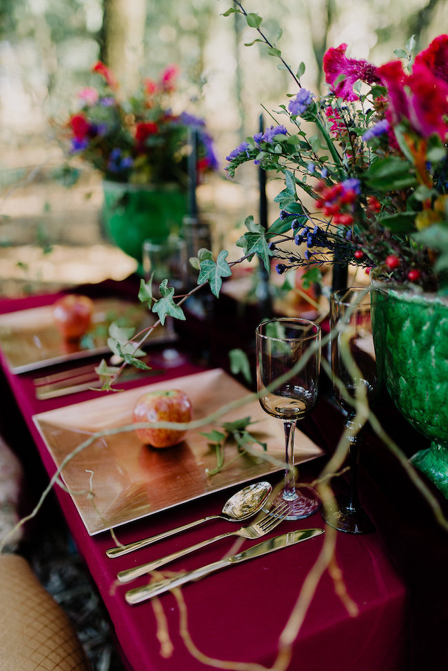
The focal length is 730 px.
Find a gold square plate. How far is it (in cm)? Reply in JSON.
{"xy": [151, 468], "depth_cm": 78.2}
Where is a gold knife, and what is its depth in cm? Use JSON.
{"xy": [220, 565], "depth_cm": 64.7}
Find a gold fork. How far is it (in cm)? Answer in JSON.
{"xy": [242, 532], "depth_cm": 68.1}
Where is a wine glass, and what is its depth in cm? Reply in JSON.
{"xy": [351, 393], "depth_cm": 71.2}
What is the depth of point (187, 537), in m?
0.688
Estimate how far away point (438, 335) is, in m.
0.606
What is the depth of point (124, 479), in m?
0.761
